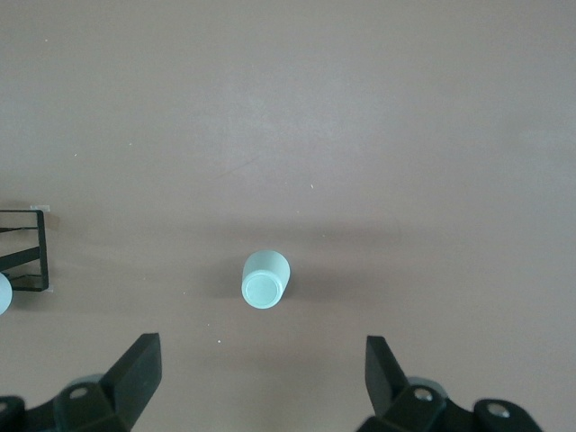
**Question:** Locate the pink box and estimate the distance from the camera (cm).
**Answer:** This photo doesn't show any pink box.

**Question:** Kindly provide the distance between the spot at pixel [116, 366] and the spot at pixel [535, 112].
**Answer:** Approximately 62.6 centimetres.

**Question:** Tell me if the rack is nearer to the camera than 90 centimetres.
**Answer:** Yep.

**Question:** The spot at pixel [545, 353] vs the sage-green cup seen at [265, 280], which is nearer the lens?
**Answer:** The sage-green cup seen at [265, 280].

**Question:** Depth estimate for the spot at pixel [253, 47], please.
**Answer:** Approximately 51.3 centimetres.

